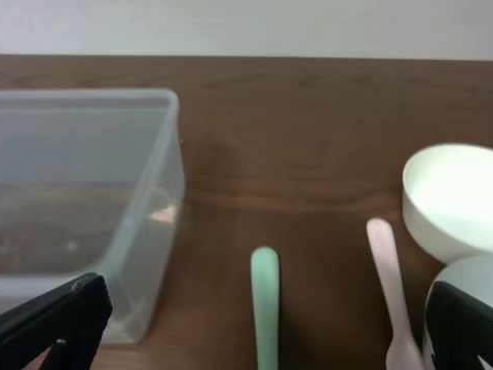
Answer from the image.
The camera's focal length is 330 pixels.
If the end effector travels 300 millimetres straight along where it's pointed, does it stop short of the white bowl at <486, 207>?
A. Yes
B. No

B.

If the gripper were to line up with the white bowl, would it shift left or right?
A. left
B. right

B.

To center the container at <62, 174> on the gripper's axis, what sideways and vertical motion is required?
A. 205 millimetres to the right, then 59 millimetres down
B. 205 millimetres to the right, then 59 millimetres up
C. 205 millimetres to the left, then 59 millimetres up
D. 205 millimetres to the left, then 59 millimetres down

D.

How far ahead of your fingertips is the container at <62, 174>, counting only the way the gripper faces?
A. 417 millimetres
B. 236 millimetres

B.

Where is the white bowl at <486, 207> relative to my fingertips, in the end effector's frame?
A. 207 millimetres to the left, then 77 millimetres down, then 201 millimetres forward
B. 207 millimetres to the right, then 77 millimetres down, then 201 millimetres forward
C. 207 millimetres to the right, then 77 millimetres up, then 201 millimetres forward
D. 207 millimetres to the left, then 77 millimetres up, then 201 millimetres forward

B.

